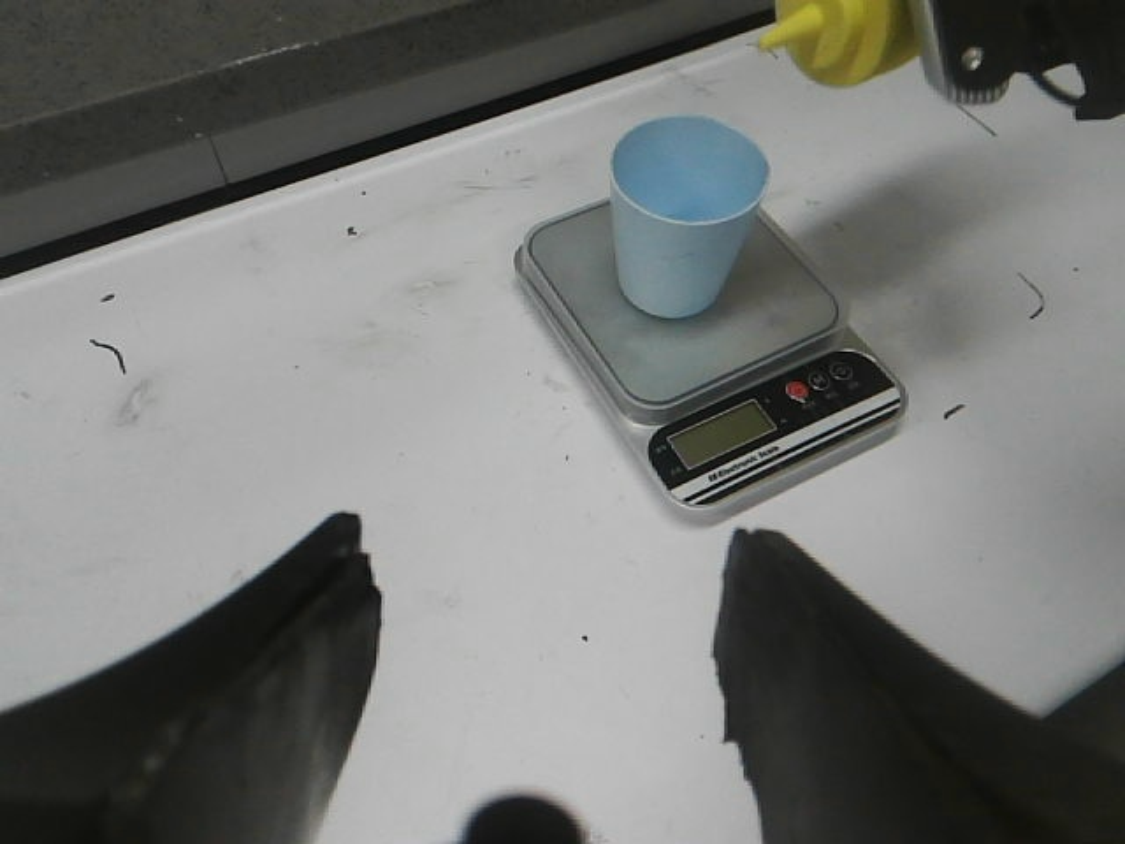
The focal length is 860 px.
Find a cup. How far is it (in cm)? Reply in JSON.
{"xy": [689, 174], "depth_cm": 44.8}
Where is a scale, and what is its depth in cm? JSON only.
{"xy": [735, 400], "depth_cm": 44.9}
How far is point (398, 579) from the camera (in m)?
0.413
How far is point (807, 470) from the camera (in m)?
0.448
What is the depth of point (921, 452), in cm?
45.8
